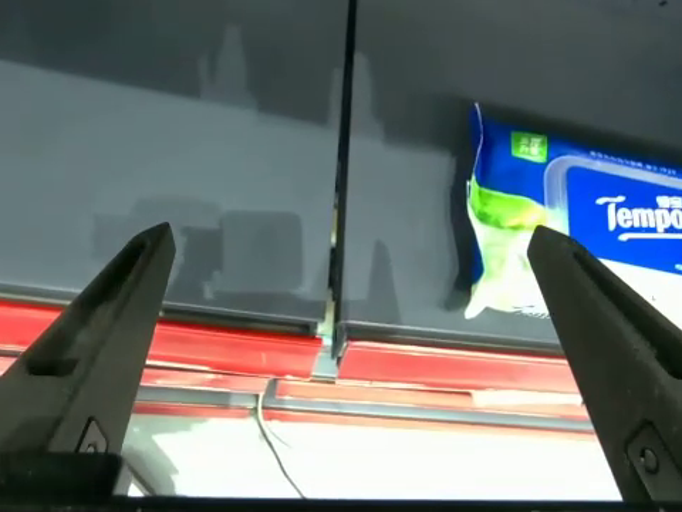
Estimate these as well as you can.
Distance of the spot at pixel (542, 192) from the lens?
(1) 55.8 cm
(2) 113.6 cm
(3) 13.5 cm
(4) 27.4 cm
4
Is the camera more than 10 cm away from the spot at pixel (350, 93)?
(1) No
(2) Yes
2
hey which is further back, the spot at pixel (372, 138) or the spot at pixel (81, 256)
(1) the spot at pixel (372, 138)
(2) the spot at pixel (81, 256)
1
Going by depth from the camera, is the spot at pixel (205, 438) the nearer one relative to the spot at pixel (263, 336)?
(1) No
(2) Yes
1
The spot at pixel (655, 435) is how far from the camera?
(1) 4.2 cm
(2) 2.2 cm
(3) 8.1 cm
(4) 15.3 cm
3
Distance from the spot at pixel (655, 435) to the spot at pixel (542, 192)?
(1) 44.9 cm
(2) 21.4 cm
2
